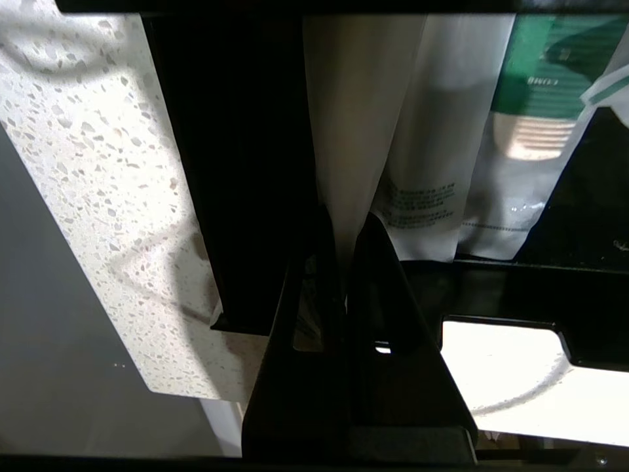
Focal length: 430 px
Is the spot at pixel (39, 444) nearer to the camera than the spot at pixel (469, 128), or the other way round? Return JSON.
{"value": "spot at pixel (469, 128)"}
Measure the straight-line distance from the spot at pixel (520, 174) to the spot at pixel (432, 62). (Unit: centimeters) A rough figure will do. Return JSON.
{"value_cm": 5}
Give me the depth of the spot at pixel (115, 258). (Unit: centimeters) A rough figure will do. Return JSON.
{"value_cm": 22}
How far does the camera sit from the spot at pixel (432, 62)? (Unit: centimeters) A rough figure will do. Return JSON.
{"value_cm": 11}
